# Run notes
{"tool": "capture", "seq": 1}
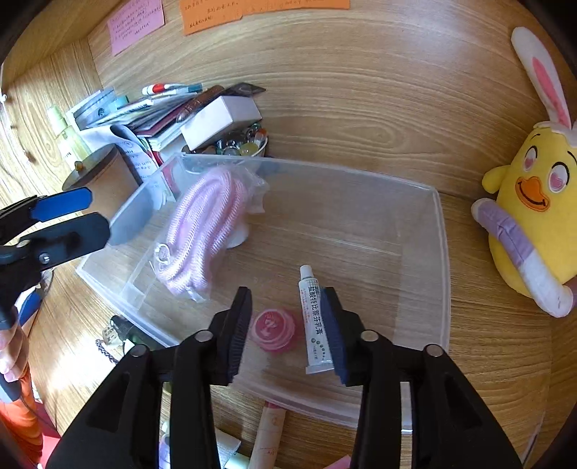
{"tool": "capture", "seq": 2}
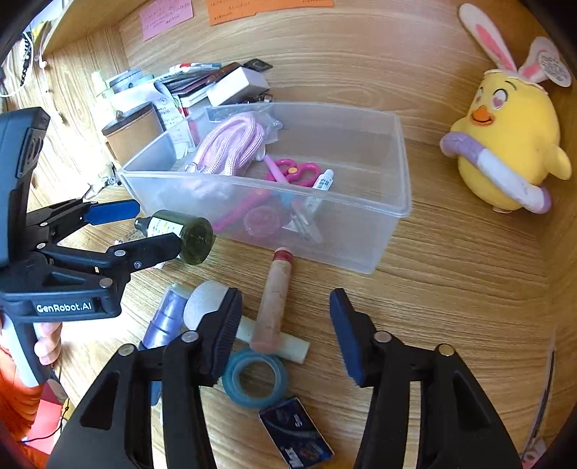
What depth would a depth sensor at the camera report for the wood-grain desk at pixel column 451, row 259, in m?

0.158 meters

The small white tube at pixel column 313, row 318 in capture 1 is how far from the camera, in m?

0.151 meters

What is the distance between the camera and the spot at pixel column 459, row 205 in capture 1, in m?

0.222 meters

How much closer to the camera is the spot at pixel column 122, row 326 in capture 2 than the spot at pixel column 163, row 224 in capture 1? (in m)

0.105 meters

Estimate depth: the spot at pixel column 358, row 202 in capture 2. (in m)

0.111 meters

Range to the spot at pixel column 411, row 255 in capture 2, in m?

0.168 meters

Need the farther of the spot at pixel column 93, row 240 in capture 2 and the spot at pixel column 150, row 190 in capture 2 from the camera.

The spot at pixel column 93, row 240 in capture 2

